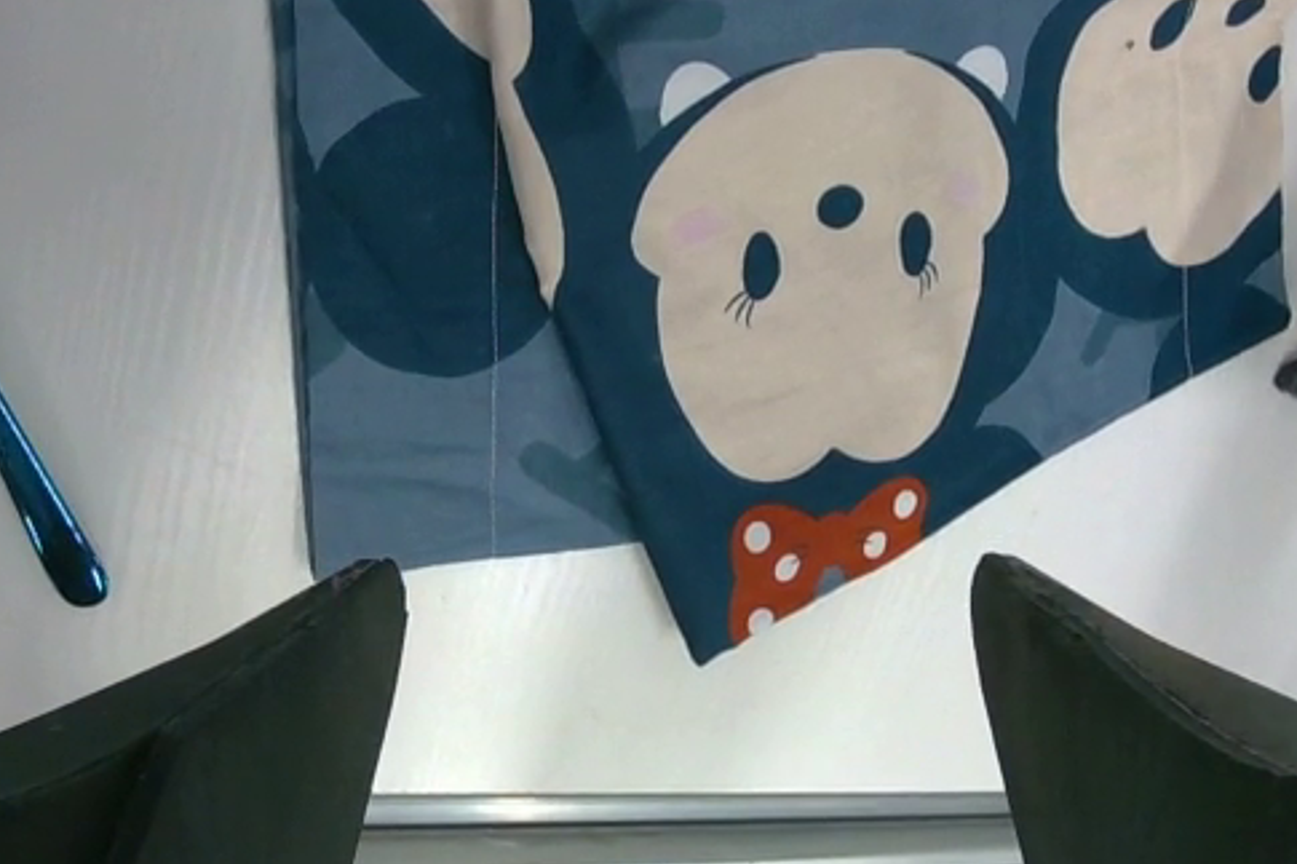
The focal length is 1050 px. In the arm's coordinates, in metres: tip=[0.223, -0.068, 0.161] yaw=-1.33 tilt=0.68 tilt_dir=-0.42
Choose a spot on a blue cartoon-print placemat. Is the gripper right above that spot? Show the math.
Blue cartoon-print placemat: at (881, 183)
Spot straight below the gripper: (442, 340)
Offset right in the picture ≈ 0.133 m
Offset up in the picture ≈ 0.033 m
Picture right, in the arm's axes = (cos(yaw), sin(yaw)) = (cos(-1.33), sin(-1.33)) = (0.238, -0.971)
Picture up, in the arm's axes = (-sin(yaw), cos(yaw)) = (0.971, 0.238)
Move = offset right × picture right + offset up × picture up = 0.133 × (0.238, -0.971) + 0.033 × (0.971, 0.238) = (0.064, -0.121) m
Target = tip + move = (0.223, -0.068) + (0.064, -0.121) = (0.287, -0.189) m
Length of the move = √(0.064² + (-0.121)²) = 0.137 m
Lined up (within 0.02 m)? 0.137 ≥ 0.02, so no
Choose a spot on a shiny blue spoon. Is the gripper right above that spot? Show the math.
Shiny blue spoon: at (70, 563)
Spot straight below the gripper: (442, 340)
Offset right in the picture ≈ -0.094 m
Offset up in the picture ≈ -0.045 m
Picture right, in the arm's axes = (cos(yaw), sin(yaw)) = (cos(-1.33), sin(-1.33)) = (0.238, -0.971)
Picture up, in the arm's axes = (-sin(yaw), cos(yaw)) = (0.971, 0.238)
Move = offset right × picture right + offset up × picture up = -0.094 × (0.238, -0.971) + (-0.045) × (0.971, 0.238) = (-0.066, 0.081) m
Target = tip + move = (0.223, -0.068) + (-0.066, 0.081) = (0.157, 0.013) m
Length of the move = √((-0.066)² + 0.081²) = 0.104 m
Lined up (within 0.02 m)? 0.104 ≥ 0.02, so no
